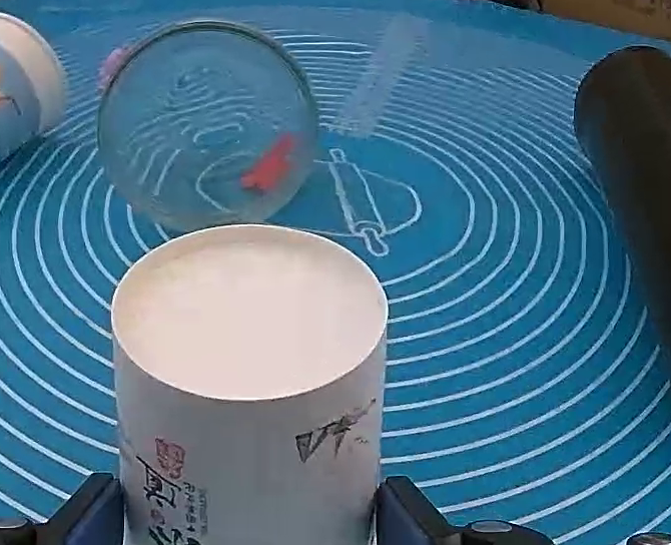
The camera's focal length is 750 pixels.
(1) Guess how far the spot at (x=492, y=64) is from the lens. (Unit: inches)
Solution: It's about 16.8 in away.
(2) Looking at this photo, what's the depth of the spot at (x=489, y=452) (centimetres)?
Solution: 19.3 cm, roughly.
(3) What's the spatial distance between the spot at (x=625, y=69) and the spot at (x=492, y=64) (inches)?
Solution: 6.3 in
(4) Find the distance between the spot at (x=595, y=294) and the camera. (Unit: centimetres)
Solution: Roughly 25.2 cm from the viewpoint.
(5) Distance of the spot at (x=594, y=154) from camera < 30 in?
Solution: yes
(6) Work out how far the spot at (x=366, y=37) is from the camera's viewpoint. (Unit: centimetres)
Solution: 45.1 cm.
